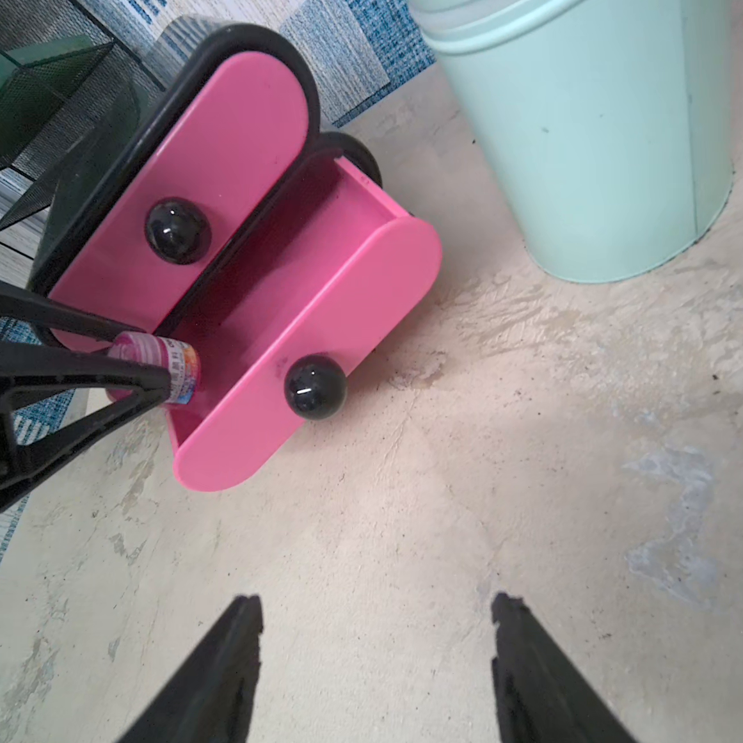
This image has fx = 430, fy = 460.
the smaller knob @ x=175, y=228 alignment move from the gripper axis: 9.9 cm to the left, 5.6 cm up
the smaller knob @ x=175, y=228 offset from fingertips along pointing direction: 15.4 cm
